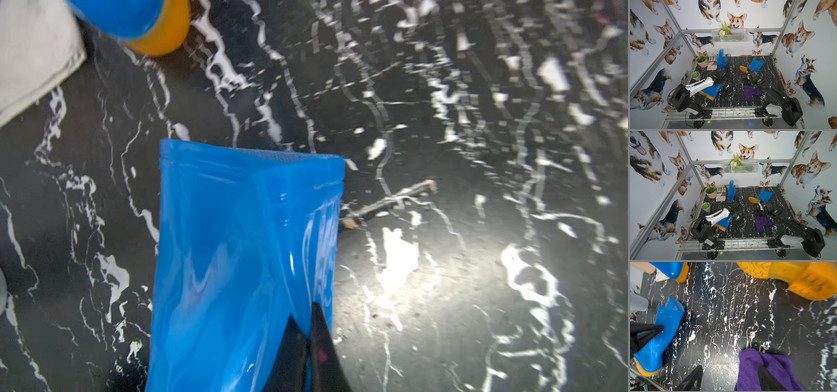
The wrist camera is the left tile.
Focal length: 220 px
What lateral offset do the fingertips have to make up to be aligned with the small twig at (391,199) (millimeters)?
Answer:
Should be 59 millimeters right.
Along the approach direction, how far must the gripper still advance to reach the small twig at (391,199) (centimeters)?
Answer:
7.3 centimeters or so.
